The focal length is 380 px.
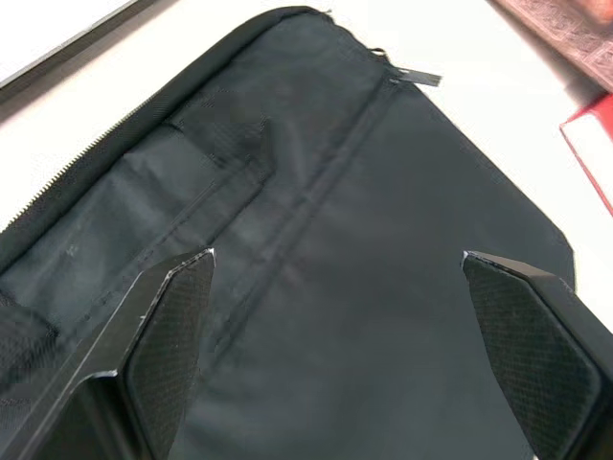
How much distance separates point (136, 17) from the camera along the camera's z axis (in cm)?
20.6

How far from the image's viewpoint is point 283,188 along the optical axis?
21.6 centimetres

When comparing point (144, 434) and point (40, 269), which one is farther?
point (40, 269)

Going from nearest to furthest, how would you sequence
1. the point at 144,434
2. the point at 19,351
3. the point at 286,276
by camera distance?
the point at 144,434
the point at 19,351
the point at 286,276

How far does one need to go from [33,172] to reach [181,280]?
131 millimetres

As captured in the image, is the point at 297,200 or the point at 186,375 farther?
the point at 297,200

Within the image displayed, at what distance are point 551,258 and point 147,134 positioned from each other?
316 mm

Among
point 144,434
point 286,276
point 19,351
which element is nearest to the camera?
point 144,434

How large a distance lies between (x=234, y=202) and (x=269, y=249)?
0.031 metres

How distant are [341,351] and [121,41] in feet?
0.669

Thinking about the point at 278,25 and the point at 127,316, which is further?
the point at 278,25

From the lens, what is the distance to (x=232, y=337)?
18.4 centimetres

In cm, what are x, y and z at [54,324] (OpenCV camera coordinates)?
(-10.3, 3.9, 15.2)

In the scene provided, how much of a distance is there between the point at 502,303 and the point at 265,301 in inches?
5.15

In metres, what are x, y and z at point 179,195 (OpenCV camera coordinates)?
(-0.063, -0.016, 0.187)

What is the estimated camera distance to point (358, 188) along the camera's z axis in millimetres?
243

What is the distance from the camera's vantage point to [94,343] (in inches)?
2.42

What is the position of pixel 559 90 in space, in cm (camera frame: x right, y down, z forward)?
(28.6, -15.5, 41.7)

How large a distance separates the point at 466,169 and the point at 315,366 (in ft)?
0.651

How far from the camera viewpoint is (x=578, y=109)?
39.5 centimetres

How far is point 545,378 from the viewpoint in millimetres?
68

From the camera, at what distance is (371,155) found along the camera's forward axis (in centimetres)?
25.4

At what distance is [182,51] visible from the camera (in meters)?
0.213
